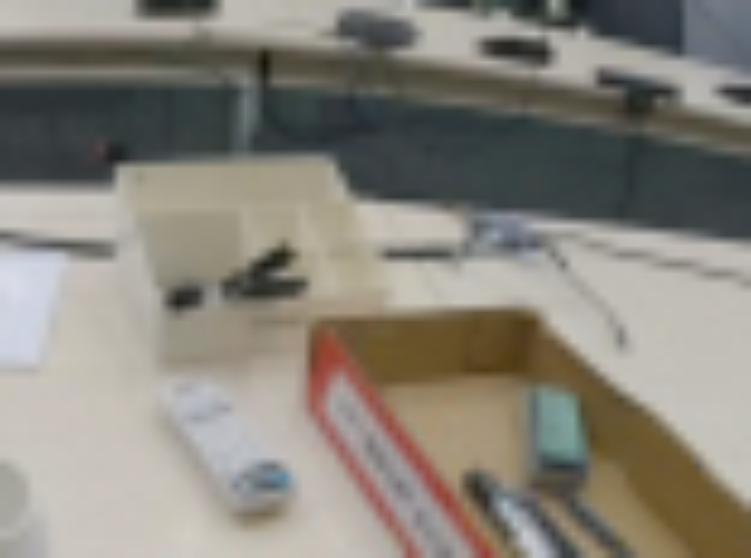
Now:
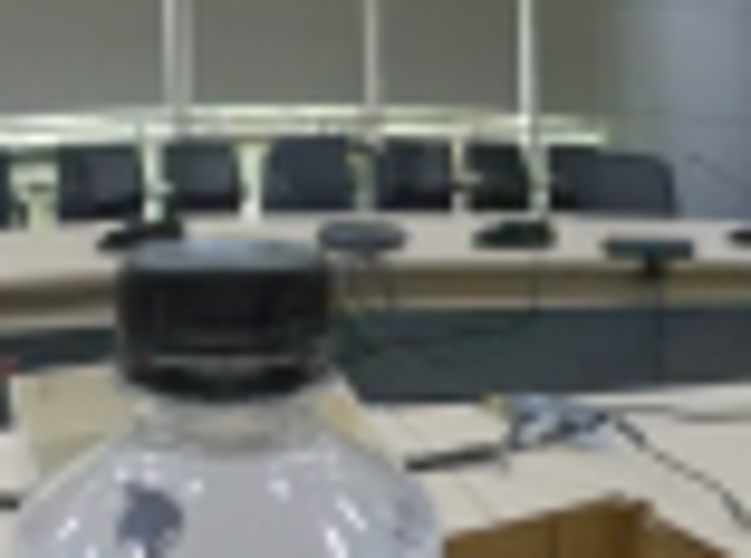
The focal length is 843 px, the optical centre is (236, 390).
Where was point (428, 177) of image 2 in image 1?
out of view
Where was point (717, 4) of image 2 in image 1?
out of view
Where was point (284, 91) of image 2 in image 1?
out of view
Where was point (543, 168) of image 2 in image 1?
out of view
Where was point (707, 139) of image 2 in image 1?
out of view
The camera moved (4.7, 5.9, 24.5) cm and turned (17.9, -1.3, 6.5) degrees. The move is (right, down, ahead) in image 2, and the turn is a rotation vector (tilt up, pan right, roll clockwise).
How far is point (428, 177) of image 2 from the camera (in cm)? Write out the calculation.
Match in image 1: out of view, so can't triangulate
Estimated depth: about 556.4 cm
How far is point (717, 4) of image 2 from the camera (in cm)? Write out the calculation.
Match in image 1: out of view, so can't triangulate
Estimated depth: about 356.2 cm
